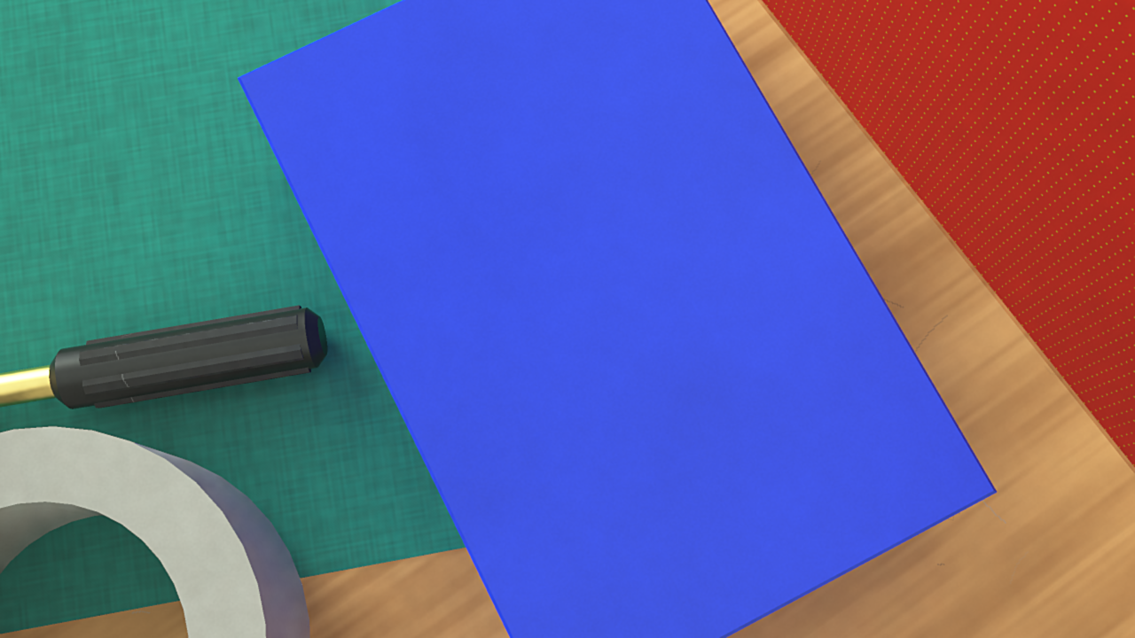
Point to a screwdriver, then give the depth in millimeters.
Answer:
(175, 361), 334 millimeters

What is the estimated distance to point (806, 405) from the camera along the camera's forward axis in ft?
0.954

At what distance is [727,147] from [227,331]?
144mm

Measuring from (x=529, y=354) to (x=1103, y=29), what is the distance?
594 mm

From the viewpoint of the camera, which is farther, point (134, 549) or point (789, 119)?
point (789, 119)

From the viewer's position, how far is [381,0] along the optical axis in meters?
0.376

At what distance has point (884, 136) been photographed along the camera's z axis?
110.2 centimetres

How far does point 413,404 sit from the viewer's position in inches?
11.48

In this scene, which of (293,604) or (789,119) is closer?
(293,604)

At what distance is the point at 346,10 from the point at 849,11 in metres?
0.730

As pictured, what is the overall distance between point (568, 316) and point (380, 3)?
5.43 inches

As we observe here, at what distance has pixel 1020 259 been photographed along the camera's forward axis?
3.333ft

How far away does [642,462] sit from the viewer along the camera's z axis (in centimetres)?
28.8

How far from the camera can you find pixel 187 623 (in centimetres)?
28.9

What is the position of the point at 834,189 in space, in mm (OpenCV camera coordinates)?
(79, -38, 362)

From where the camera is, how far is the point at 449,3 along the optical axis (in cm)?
31.4

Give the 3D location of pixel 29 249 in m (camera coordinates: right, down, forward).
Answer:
(-0.159, -0.021, 0.360)

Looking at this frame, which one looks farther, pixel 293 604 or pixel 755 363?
pixel 293 604
